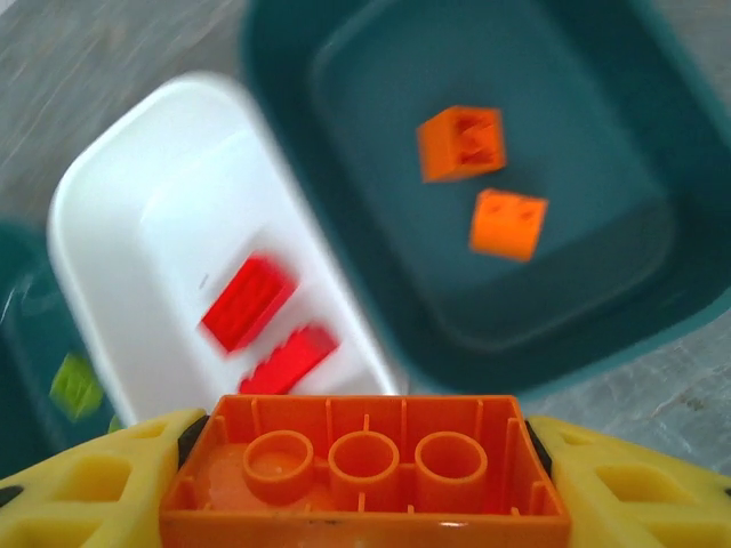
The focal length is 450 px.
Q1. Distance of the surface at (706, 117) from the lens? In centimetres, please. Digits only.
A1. 17.0

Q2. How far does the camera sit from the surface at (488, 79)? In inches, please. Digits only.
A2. 9.9

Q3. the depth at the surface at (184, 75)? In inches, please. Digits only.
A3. 12.5

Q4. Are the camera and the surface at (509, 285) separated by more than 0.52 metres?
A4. no

